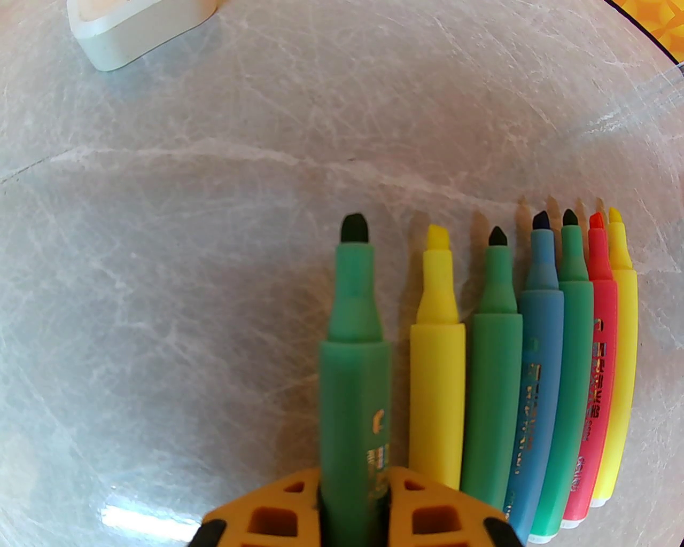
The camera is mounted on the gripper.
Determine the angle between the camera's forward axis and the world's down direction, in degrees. 11°
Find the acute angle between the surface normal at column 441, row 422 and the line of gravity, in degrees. 13°
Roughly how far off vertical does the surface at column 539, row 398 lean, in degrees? 72°
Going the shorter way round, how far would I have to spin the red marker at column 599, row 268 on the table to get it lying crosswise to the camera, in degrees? 88°
